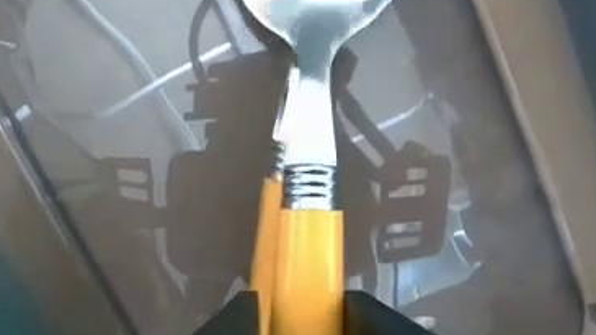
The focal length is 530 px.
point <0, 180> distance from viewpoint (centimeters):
13.6
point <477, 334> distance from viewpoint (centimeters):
15.3
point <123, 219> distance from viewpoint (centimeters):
13.9
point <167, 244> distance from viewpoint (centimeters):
14.1
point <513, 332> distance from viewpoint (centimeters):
15.4
